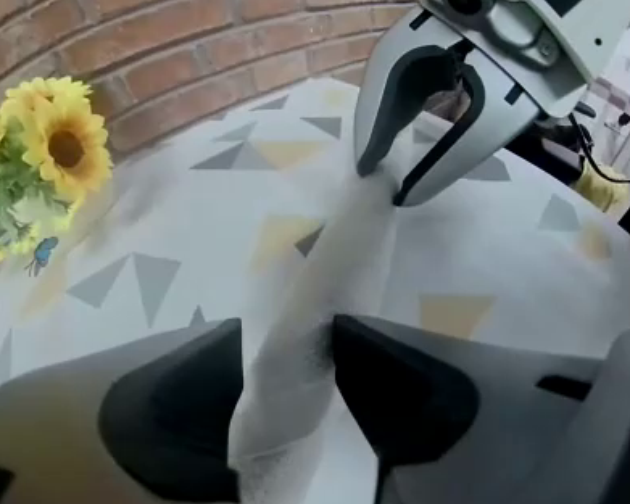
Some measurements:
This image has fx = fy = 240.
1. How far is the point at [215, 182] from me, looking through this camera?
In this image, the depth of the point at [215, 182] is roughly 23.7 centimeters.
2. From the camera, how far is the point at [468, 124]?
From where the picture was taken, the point at [468, 124] is about 10.8 centimeters away.
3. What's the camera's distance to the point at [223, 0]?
In this image, the depth of the point at [223, 0] is roughly 20.1 centimeters.
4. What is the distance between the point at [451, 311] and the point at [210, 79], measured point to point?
Measured point to point, the point at [451, 311] and the point at [210, 79] are 39.6 centimeters apart.
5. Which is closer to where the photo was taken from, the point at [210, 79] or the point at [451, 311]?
Between the point at [210, 79] and the point at [451, 311], the lens is nearest to the point at [451, 311].
